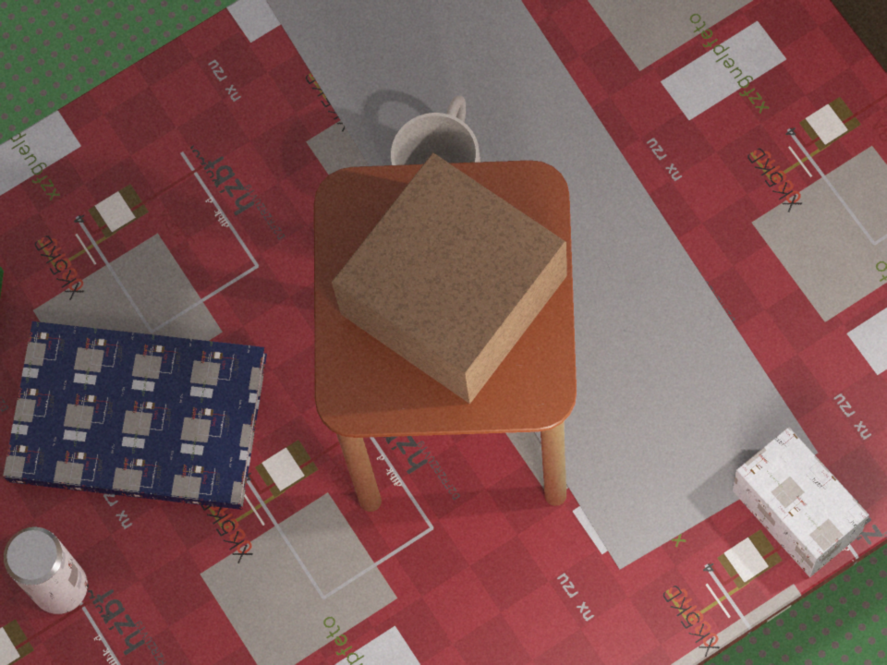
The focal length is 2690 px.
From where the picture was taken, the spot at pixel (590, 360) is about 2.57 m away.
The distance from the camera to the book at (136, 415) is 2.55 m.
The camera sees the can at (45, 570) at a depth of 2.40 m.
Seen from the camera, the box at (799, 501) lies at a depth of 2.43 m.
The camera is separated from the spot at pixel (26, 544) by 2.40 m.
